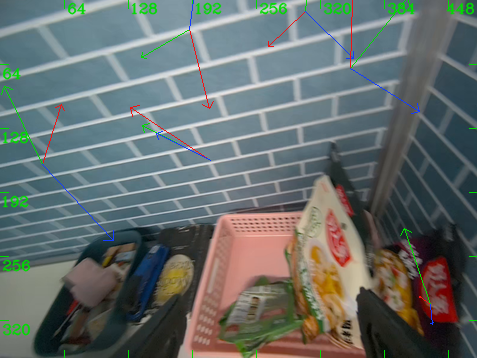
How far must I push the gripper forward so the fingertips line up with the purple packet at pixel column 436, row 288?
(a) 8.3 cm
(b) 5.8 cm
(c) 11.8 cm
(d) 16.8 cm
c
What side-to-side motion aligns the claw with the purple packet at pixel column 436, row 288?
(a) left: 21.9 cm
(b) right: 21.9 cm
b
